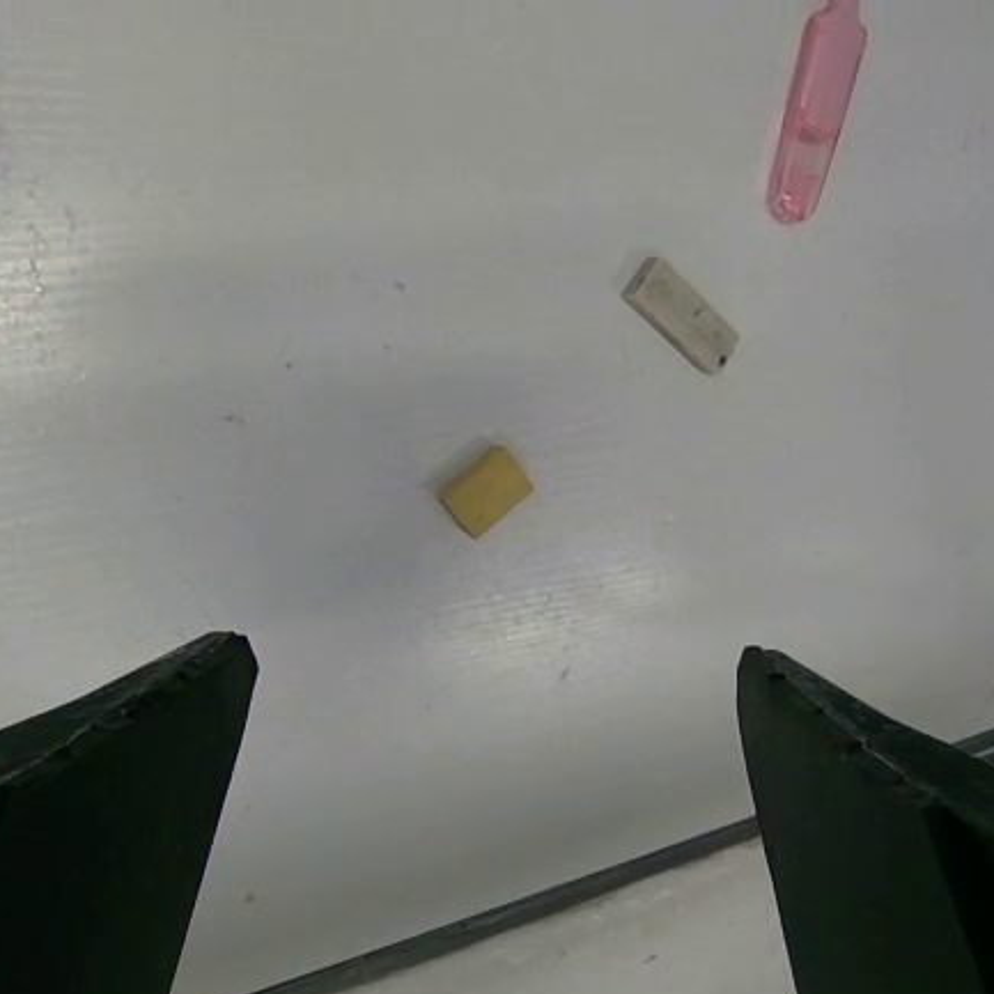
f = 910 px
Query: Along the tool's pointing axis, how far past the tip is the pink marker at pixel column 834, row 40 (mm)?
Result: about 322 mm
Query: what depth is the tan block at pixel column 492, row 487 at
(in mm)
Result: about 357 mm
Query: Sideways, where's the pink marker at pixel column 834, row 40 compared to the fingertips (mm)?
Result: right 132 mm
